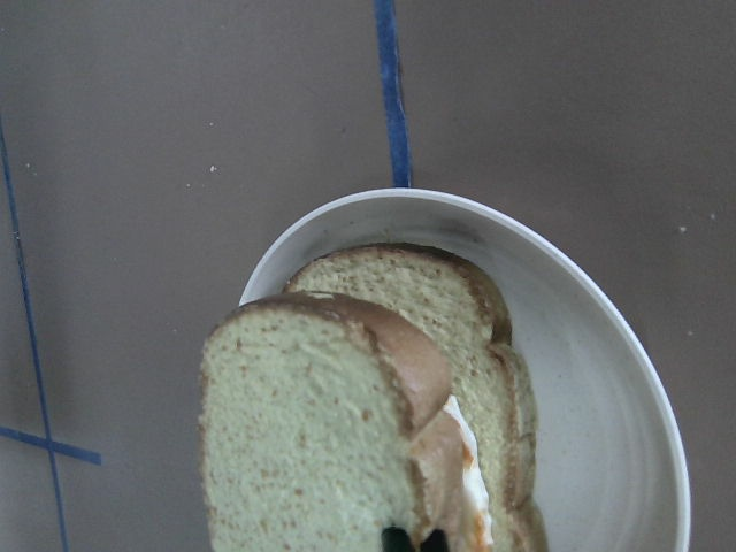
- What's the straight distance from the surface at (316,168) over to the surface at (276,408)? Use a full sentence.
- Between the surface at (316,168) and the surface at (276,408), the distance is 136 millimeters.
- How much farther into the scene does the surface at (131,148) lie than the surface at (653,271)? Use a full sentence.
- The surface at (131,148) sits deeper in the scene than the surface at (653,271), by 167 millimeters.
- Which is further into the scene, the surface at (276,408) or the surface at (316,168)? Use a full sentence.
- When the surface at (276,408) and the surface at (316,168) are compared by camera distance, the farther is the surface at (316,168).
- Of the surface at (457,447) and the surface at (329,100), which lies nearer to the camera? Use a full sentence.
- Checking the surface at (457,447) against the surface at (329,100), the one with less depth is the surface at (457,447).
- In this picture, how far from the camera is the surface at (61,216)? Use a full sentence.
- Along the camera's viewing axis, the surface at (61,216) is 409 millimeters out.
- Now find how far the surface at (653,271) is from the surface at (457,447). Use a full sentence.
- The surface at (653,271) lies at a distance from the surface at (457,447) of about 89 millimeters.
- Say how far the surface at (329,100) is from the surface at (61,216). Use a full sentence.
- From the surface at (329,100) to the surface at (61,216) it is 276 millimeters.
